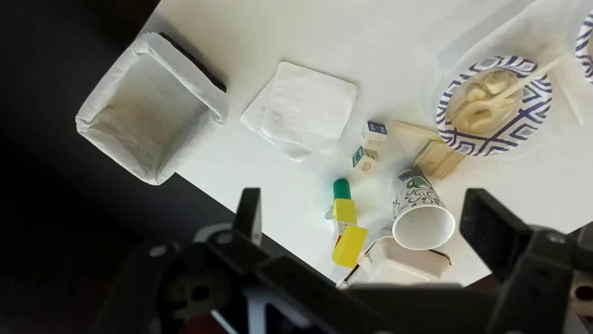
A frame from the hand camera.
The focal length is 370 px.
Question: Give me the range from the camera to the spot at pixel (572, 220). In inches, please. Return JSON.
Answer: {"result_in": 26.3}

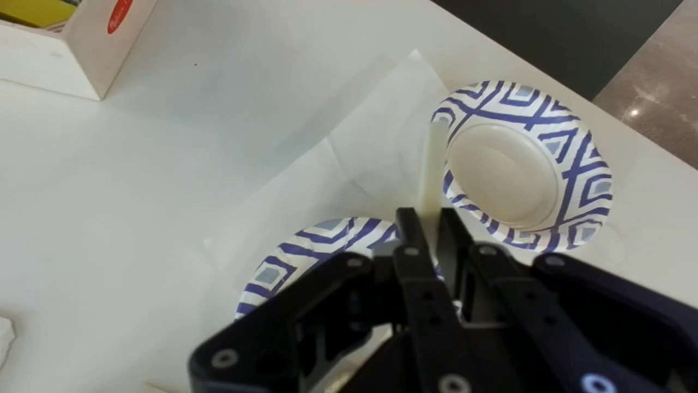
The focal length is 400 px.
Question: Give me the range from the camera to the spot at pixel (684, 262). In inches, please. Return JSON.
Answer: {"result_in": 13.3}

